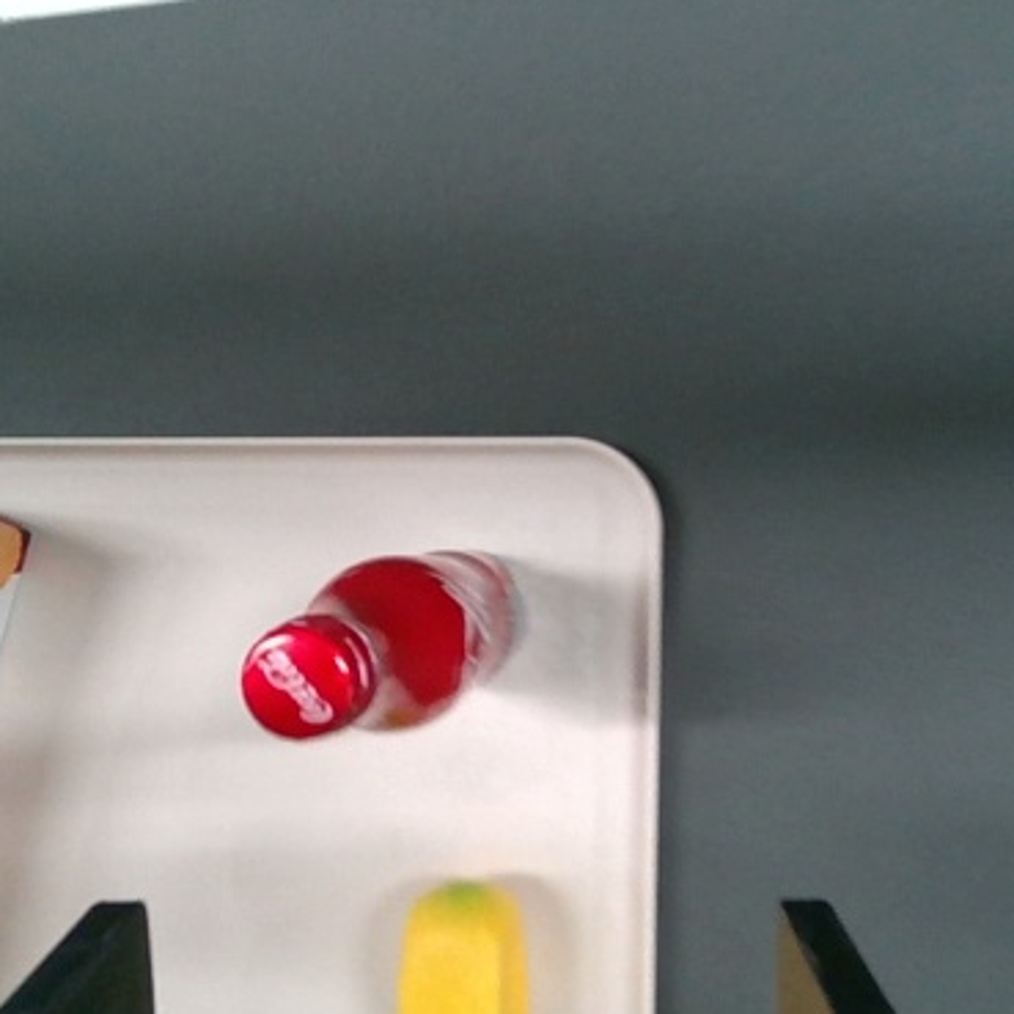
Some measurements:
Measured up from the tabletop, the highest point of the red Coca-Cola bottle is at 177 millimetres.
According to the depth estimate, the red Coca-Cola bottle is 274 millimetres from the camera.
